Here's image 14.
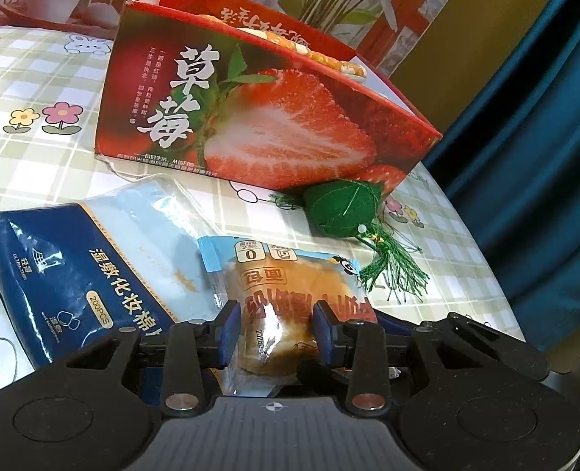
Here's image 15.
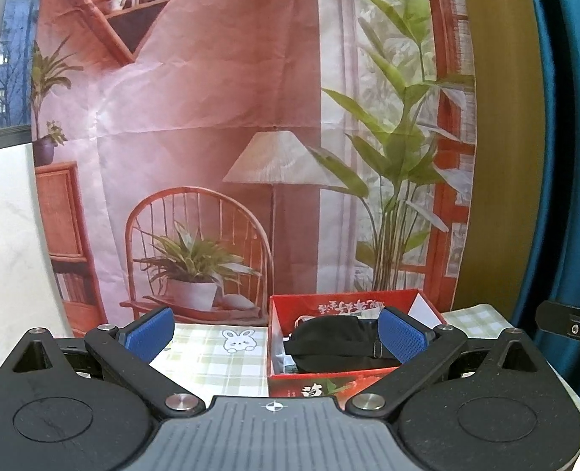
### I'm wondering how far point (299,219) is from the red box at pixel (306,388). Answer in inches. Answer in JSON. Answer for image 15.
{"estimate_in": 17.3}

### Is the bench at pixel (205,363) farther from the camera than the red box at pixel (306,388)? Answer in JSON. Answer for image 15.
{"estimate": true}

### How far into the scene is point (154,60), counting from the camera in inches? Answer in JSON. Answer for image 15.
{"estimate_in": 25.8}

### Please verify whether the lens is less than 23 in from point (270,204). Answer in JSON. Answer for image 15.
{"estimate": false}

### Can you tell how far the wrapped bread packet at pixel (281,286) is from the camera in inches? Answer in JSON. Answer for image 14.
{"estimate_in": 6.8}

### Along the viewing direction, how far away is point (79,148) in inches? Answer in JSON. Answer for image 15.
{"estimate_in": 28.8}

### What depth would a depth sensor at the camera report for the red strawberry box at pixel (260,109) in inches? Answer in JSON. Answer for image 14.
{"estimate_in": 9.0}

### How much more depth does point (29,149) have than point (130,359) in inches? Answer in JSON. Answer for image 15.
{"estimate_in": 29.1}

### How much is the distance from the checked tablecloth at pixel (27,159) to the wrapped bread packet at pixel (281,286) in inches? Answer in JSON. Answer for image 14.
{"estimate_in": 8.6}

